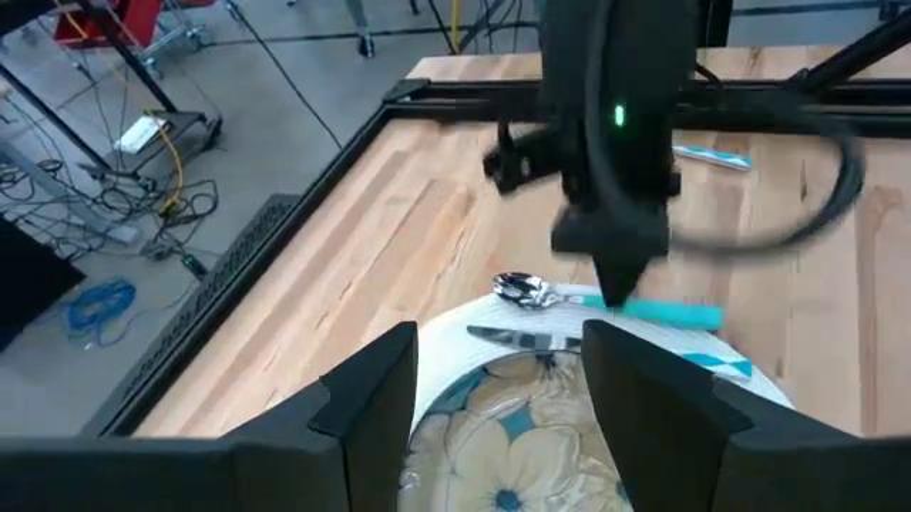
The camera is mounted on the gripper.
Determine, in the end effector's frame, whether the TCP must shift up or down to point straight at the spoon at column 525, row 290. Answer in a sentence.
In the gripper's frame, the vertical direction toward the spoon at column 525, row 290 is down.
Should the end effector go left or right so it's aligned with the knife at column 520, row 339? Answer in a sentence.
The knife at column 520, row 339 is positioned to the gripper's right.
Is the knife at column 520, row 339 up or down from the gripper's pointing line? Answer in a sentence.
For pointing at the knife at column 520, row 339, the required vertical shift in the gripper's frame is down.
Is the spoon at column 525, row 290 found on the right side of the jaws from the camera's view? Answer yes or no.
Yes
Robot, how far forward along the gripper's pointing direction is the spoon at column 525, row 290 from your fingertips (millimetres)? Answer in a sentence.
The spoon at column 525, row 290 lies ahead of the gripper tips, along the gripper axis, by 297 millimetres.
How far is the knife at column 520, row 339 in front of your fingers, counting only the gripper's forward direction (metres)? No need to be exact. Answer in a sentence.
The along-axis distance from the fingertips to the knife at column 520, row 339 works out to 0.27 metres.
